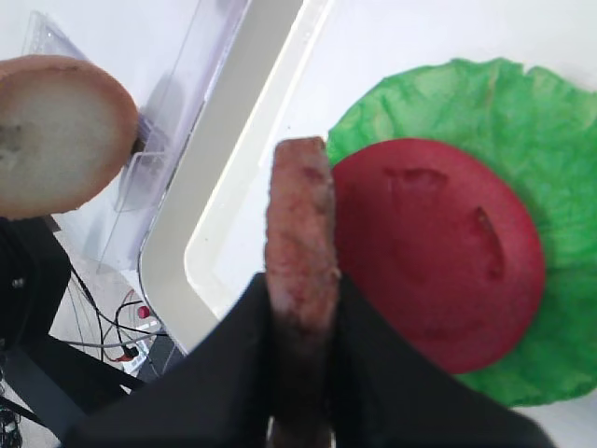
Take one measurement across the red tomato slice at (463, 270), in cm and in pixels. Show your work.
Real span ≈ 7.9 cm
Edges: (357, 153), (522, 335)
Span in the image = √((522 − 357)² + (335 − 153)²) = 246 px
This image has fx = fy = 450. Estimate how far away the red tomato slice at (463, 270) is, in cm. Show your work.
Depth = focal length × real span ÷ span in the image = 450 × 7.9 ÷ 246 = 14.5 cm
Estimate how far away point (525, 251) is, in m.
0.136
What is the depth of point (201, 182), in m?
0.249
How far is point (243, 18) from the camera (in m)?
0.200
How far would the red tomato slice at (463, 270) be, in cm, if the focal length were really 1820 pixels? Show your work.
Depth = focal length × real span ÷ span in the image = 1820 × 7.9 ÷ 246 = 58.4 cm
